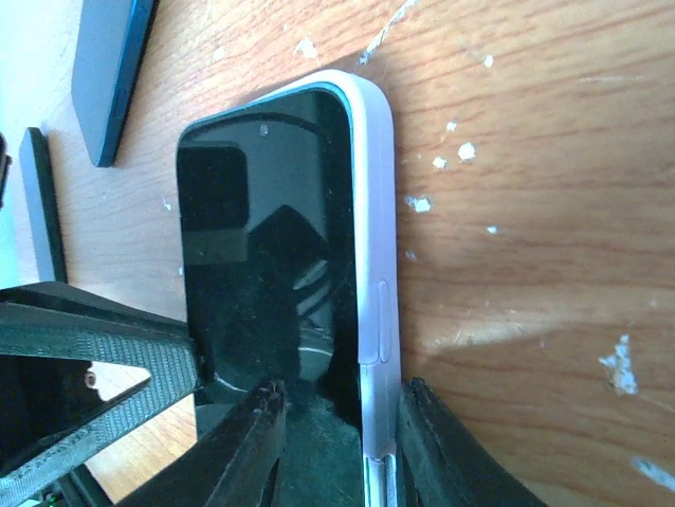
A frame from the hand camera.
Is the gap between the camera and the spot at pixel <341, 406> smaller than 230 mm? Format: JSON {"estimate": true}
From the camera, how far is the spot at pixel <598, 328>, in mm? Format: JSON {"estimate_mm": 70}
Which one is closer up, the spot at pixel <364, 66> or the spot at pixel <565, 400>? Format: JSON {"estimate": "spot at pixel <565, 400>"}
